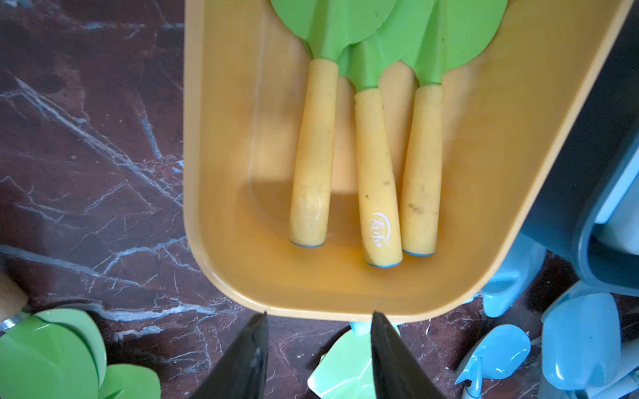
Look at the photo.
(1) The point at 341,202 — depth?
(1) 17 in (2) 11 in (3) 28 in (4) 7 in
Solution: 4
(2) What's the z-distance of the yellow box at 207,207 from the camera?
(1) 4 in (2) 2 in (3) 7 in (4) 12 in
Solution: 1
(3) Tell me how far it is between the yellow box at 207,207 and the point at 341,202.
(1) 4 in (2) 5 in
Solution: 1
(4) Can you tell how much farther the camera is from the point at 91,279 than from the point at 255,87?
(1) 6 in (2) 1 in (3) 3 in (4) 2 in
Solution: 2
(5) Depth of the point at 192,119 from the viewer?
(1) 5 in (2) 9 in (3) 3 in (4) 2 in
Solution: 3
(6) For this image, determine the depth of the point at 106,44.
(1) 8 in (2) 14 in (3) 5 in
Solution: 3
